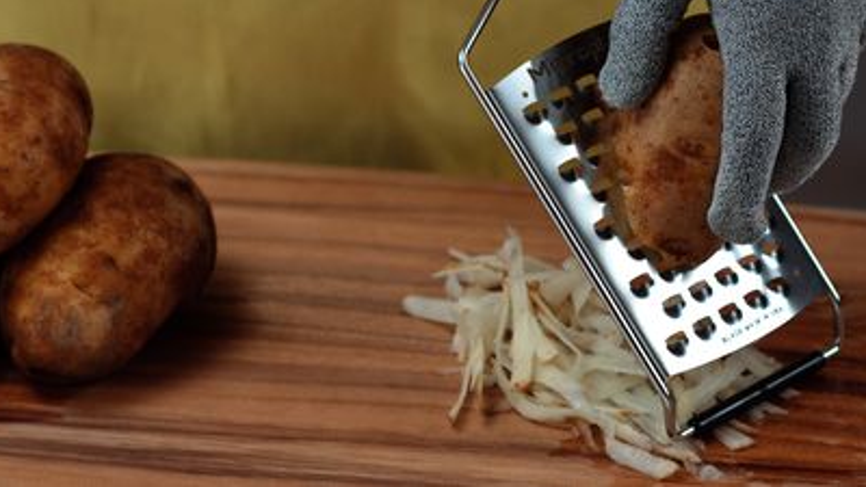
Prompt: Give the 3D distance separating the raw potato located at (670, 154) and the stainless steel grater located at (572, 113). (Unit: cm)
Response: About 4.4 centimetres apart.

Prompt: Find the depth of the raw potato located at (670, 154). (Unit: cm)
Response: About 109.5 centimetres from the camera.

